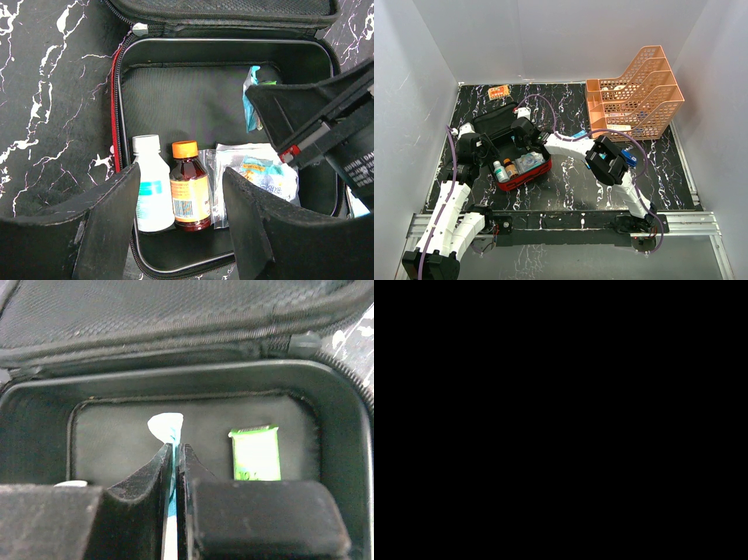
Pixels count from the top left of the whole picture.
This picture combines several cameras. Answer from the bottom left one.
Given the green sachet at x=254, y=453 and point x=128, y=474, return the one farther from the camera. Point x=128, y=474
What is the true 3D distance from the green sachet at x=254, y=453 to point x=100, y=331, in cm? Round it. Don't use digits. Thirteen centimetres
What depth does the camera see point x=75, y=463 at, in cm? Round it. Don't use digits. Twenty-four centimetres
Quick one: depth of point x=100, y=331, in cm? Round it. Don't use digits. Thirteen centimetres
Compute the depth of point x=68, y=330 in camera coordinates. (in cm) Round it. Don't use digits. Fourteen centimetres
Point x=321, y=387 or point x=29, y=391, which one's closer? Point x=321, y=387
